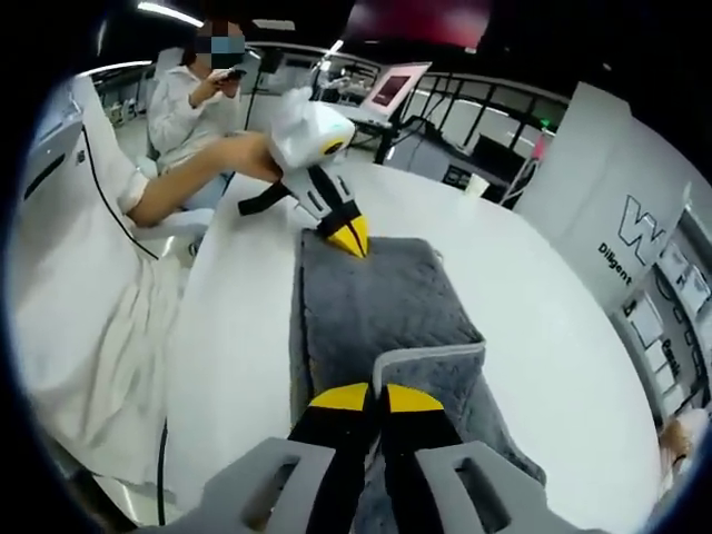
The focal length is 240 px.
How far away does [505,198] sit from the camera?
235.4cm

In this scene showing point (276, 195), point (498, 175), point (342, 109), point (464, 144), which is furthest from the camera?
point (464, 144)

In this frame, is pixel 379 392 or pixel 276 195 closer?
pixel 379 392

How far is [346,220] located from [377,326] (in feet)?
0.42

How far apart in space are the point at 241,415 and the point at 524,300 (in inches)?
17.90

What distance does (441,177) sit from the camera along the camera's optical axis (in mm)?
2083

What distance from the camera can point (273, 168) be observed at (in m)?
0.23

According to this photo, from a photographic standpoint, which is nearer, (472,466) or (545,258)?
(472,466)

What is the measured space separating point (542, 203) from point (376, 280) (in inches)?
107.40

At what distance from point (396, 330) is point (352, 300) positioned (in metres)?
0.05

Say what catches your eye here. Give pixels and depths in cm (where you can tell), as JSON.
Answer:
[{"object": "towel", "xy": [378, 312], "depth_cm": 21.9}, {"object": "seated person", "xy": [206, 95]}, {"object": "black cable", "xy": [160, 472]}]

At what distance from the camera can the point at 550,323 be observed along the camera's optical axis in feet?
1.16

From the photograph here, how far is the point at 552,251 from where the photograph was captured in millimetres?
782

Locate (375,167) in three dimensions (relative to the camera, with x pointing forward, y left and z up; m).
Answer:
(0.628, -0.013, 0.319)

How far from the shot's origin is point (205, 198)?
40.4 cm

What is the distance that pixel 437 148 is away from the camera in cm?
205.1

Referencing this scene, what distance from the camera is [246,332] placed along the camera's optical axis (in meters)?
0.18

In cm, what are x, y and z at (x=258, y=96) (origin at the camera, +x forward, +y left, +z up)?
(247.6, 171.0, 277.1)
